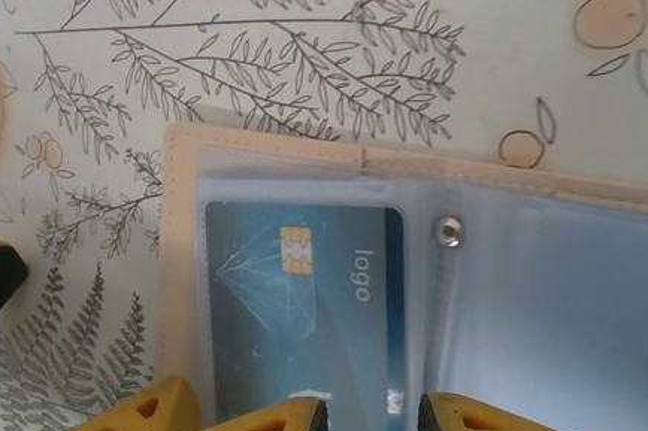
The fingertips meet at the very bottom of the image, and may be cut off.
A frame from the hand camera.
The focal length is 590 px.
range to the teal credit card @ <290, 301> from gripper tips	5 cm.
